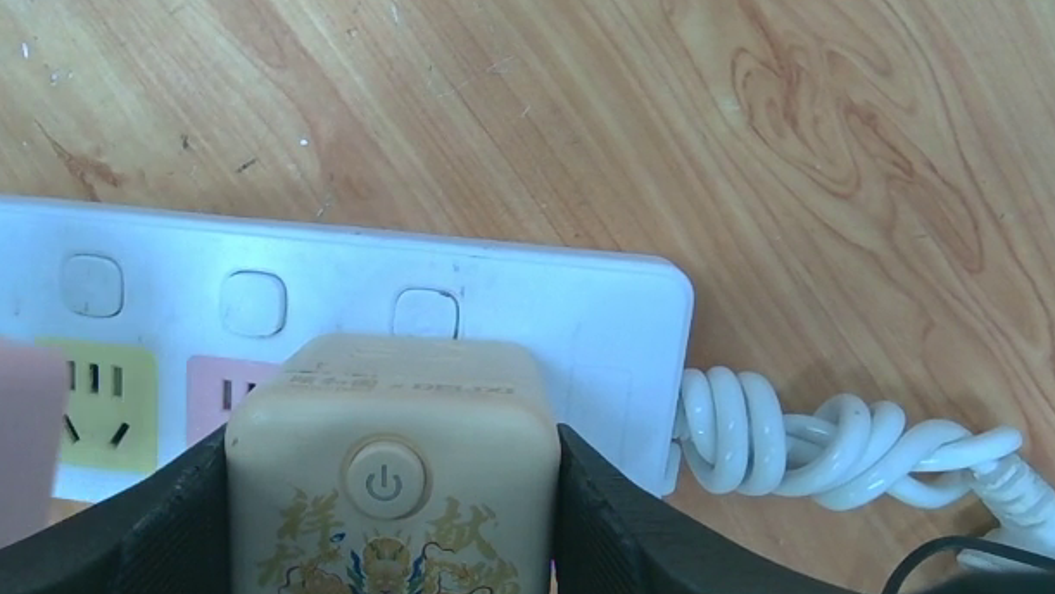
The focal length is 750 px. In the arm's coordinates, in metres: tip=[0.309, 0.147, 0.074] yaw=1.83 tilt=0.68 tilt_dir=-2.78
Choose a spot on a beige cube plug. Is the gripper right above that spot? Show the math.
Beige cube plug: at (391, 446)
Where the gripper would land: (399, 440)
Gap right in the picture: about 0.002 m
Gap up in the picture: about 0.009 m
Picture right, in the arm's axes = (cos(yaw), sin(yaw)) = (cos(1.83), sin(1.83)) = (-0.256, 0.967)
Picture up, in the arm's axes = (-sin(yaw), cos(yaw)) = (-0.967, -0.256)
Move = gap right * picture right + gap up * picture up = 0.002 * (-0.256, 0.967) + 0.009 * (-0.967, -0.256) = (-0.009, 0.000) m
Goal = tip + move = (0.309, 0.147) + (-0.009, 0.000) = (0.300, 0.147) m
Distance to move = sqrt((-0.009)^2 + 0.000^2) = 0.009 m
Lined up (within 0.02 m)? 0.009 < 0.02, so yes
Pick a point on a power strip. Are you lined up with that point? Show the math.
Power strip: at (178, 299)
Where the gripper would land: (399, 440)
Gap right in the picture: about -0.059 m
Gap up in the picture: about 0.023 m
Picture right, in the arm's axes = (cos(yaw), sin(yaw)) = (cos(1.83), sin(1.83)) = (-0.256, 0.967)
Picture up, in the arm's axes = (-sin(yaw), cos(yaw)) = (-0.967, -0.256)
Move = gap right * picture right + gap up * picture up = -0.059 * (-0.256, 0.967) + 0.023 * (-0.967, -0.256) = (-0.007, -0.063) m
Goal = tip + move = (0.309, 0.147) + (-0.007, -0.063) = (0.302, 0.084) m
Distance to move = sqrt((-0.007)^2 + (-0.063)^2) = 0.063 m
Lined up (within 0.02 m)? 0.063 >= 0.02, so no
